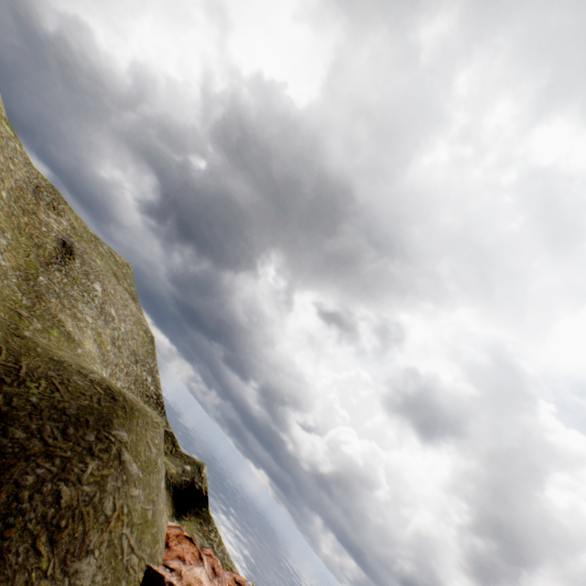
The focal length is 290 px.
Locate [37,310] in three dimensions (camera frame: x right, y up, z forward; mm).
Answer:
(-24967, -1748, 28688)

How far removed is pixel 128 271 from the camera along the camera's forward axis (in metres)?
77.0

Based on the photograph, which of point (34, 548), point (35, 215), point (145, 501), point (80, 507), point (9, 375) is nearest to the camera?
point (34, 548)

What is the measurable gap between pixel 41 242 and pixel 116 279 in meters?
26.0

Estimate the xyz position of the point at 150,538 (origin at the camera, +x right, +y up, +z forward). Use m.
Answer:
(-9.83, -16.98, 20.23)

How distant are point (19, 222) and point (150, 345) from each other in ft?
97.2

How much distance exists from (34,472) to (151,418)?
932 cm

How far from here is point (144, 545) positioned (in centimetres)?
1933

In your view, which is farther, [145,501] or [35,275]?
[35,275]

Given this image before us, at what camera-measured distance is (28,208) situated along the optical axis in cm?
4012

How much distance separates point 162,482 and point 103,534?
313 inches

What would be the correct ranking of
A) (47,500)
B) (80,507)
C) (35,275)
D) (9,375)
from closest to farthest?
(47,500), (80,507), (9,375), (35,275)

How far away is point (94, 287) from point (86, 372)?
2450 centimetres

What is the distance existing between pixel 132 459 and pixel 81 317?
76.4 ft

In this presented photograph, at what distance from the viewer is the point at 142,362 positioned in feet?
168

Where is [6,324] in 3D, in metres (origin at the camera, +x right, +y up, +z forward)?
(-23.27, -2.57, 23.83)

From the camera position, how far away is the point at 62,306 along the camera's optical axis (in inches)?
1304

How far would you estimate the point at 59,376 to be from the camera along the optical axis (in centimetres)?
2133

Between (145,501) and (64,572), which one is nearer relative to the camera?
(64,572)

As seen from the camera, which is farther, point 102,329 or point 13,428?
point 102,329

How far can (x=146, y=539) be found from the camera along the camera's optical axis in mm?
19734

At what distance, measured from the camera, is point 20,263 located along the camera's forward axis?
31.7 metres

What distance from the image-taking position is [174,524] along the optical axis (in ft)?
88.6
